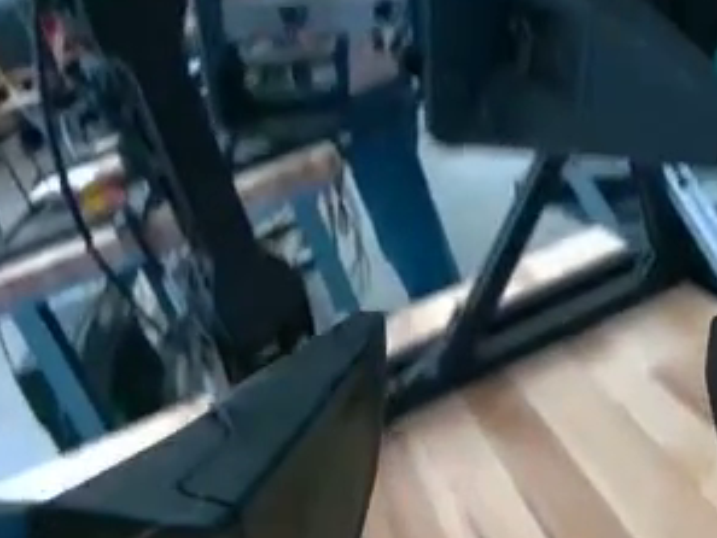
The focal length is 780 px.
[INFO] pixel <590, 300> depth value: 67.7 centimeters
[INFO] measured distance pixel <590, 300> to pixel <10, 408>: 293.9 centimeters
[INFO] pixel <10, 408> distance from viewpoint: 317.9 centimeters
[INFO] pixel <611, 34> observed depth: 13.0 centimeters
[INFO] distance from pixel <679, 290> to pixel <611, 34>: 58.7 centimeters
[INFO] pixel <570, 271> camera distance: 73.9 centimeters
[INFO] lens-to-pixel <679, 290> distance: 66.2 centimeters
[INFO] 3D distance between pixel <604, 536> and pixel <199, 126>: 39.2 centimeters
